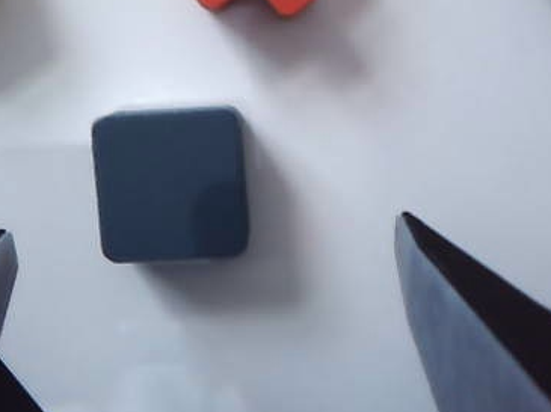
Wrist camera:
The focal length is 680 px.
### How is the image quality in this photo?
The image is somewhat soft and blurry, with soft shadows on the surface.

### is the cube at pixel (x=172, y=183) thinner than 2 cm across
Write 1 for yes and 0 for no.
0

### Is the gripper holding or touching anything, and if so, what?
Nothing, as far as can be seen.

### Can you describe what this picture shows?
A dark blue-grey block with rounded corners sits on a white surface between the tips of a gripper, with part of an orange-red object at the top edge.

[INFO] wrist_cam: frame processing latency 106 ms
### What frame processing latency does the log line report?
The log line reports a frame processing latency of 106 ms.

